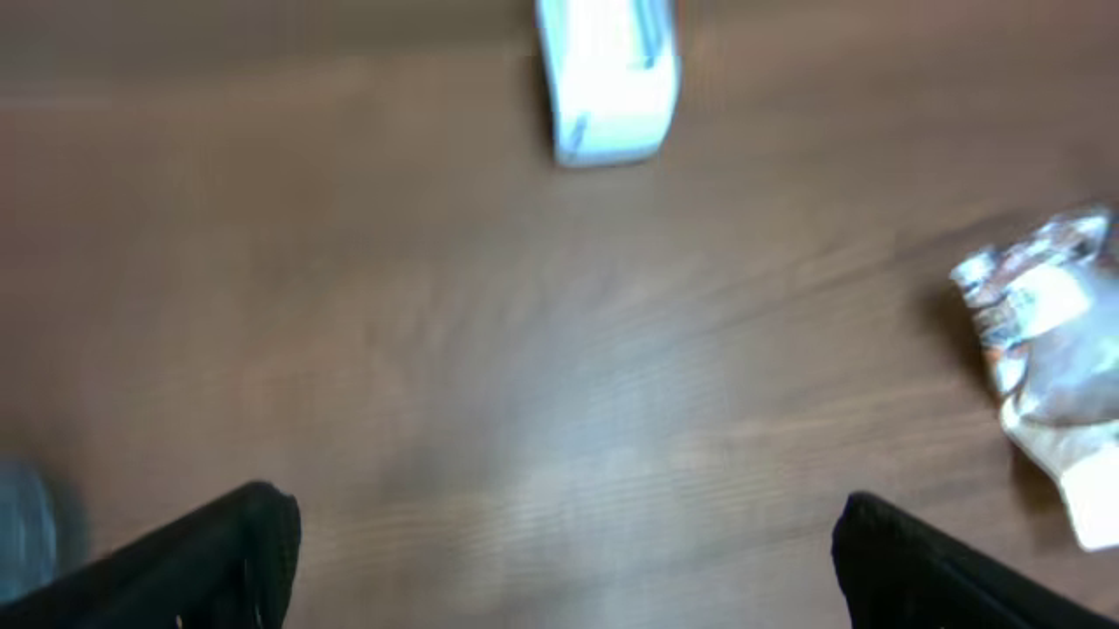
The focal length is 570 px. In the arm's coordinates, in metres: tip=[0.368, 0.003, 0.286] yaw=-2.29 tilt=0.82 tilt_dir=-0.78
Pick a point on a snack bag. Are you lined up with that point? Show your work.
Snack bag: at (1039, 287)
Spot straight below the gripper: (527, 527)
Error right in the image ≈ 0.347 m
Error up in the image ≈ 0.158 m
Image right, in the arm's axes = (cos(yaw), sin(yaw)) = (cos(-2.29), sin(-2.29)) = (-0.659, -0.752)
Image up, in the arm's axes = (-sin(yaw), cos(yaw)) = (0.752, -0.659)
Move = error right × image right + error up × image up = 0.347 × (-0.659, -0.752) + 0.158 × (0.752, -0.659) = (-0.110, -0.365) m
New position = tip + move = (0.368, 0.003) + (-0.110, -0.365) = (0.258, -0.362) m
Length of the move = √((-0.110)² + (-0.365)²) = 0.381 m
Lined up (within 0.02 m)? 0.381 ≥ 0.02, so no
